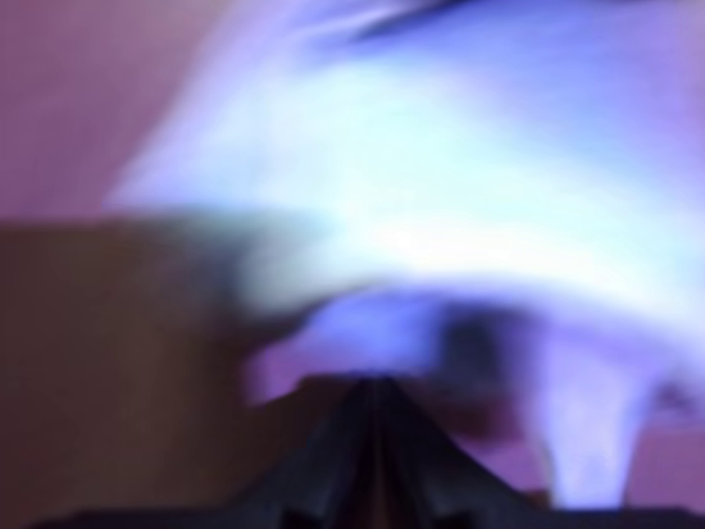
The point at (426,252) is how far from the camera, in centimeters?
14.1 cm
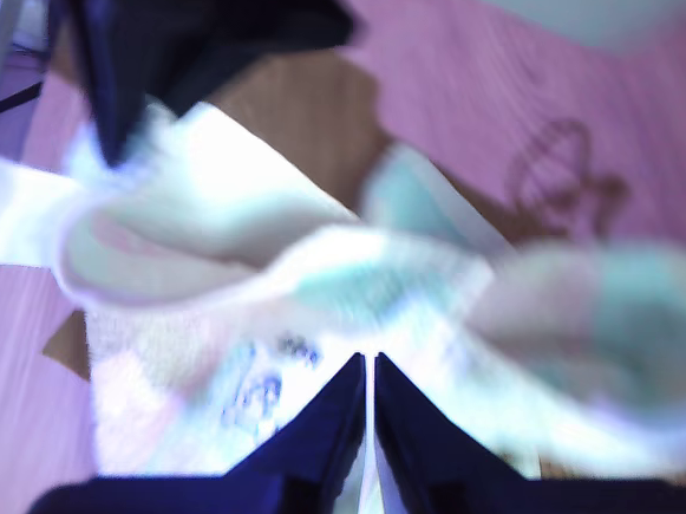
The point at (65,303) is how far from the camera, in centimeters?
23.9 cm
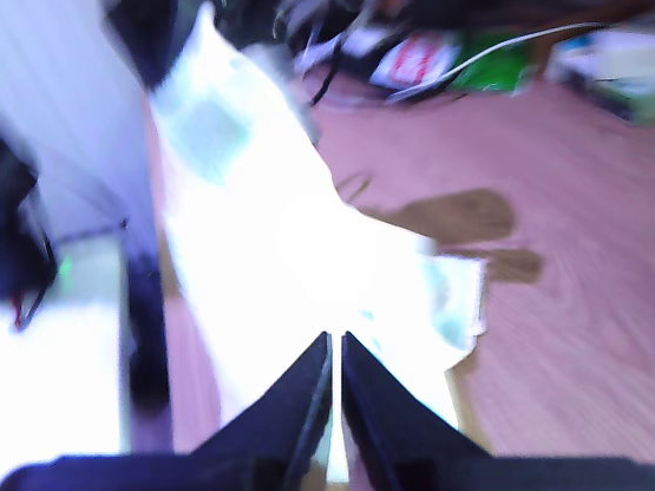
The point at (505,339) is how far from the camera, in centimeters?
35.8 cm
